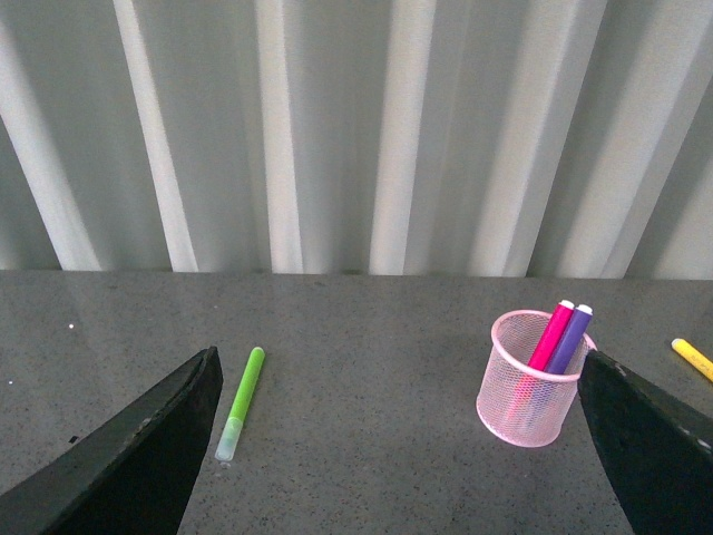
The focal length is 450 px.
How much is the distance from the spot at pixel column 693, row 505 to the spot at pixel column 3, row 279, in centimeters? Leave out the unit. 78.3
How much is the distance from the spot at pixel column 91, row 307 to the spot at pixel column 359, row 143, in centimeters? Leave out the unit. 41.2
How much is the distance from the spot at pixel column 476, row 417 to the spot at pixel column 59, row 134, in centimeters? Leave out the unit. 58.5
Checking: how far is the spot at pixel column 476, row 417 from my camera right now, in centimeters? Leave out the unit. 43.9
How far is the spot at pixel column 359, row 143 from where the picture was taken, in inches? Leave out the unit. 23.6
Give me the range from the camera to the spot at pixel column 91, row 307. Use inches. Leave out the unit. 22.6
